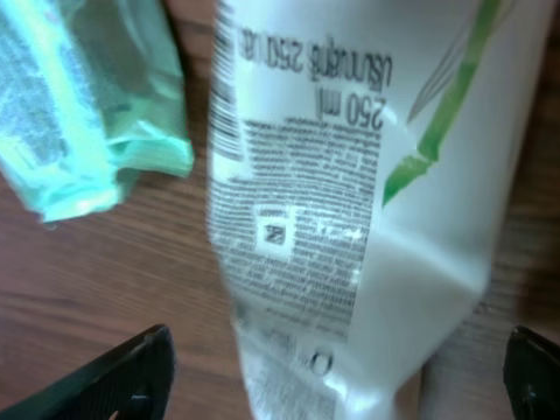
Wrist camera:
Viewed through the wrist-mounted camera, the packet @ (76, 79) is displaced vertically from the gripper's boresight by 6.2 centimeters up.
Along where the gripper points, the separation between its tips and the packet @ (76, 79) is 2.3 centimeters.
For alignment with the packet @ (76, 79), the direction of travel is left.
